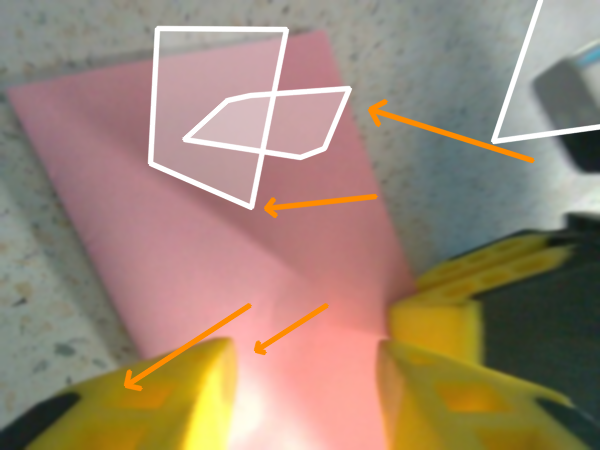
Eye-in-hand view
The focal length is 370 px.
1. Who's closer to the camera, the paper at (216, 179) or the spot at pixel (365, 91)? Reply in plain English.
Of the paper at (216, 179) and the spot at pixel (365, 91), nearest the camera position is the paper at (216, 179).
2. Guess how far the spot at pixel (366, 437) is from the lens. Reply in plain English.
The depth at the spot at pixel (366, 437) is 149 mm.
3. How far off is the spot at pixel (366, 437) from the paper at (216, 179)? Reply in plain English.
The estimated distance from the spot at pixel (366, 437) to the paper at (216, 179) is 120 mm.
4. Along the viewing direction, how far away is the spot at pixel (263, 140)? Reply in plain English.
By my estimate, the spot at pixel (263, 140) is 123 mm from the camera.
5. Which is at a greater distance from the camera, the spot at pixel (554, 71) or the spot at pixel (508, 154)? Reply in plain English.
When the spot at pixel (554, 71) and the spot at pixel (508, 154) are compared by camera distance, the farther is the spot at pixel (508, 154).
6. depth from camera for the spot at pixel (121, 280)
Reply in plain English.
The distance between the lens and the spot at pixel (121, 280) is 100 mm.
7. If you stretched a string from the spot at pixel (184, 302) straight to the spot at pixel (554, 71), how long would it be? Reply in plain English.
The actual distance between the spot at pixel (184, 302) and the spot at pixel (554, 71) is close to 148 mm.
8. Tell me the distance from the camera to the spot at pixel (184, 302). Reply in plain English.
The spot at pixel (184, 302) is at a depth of 109 mm.
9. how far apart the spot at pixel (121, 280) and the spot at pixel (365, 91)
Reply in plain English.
In the real scene, the spot at pixel (121, 280) and the spot at pixel (365, 91) are separated by 113 mm, point to point.
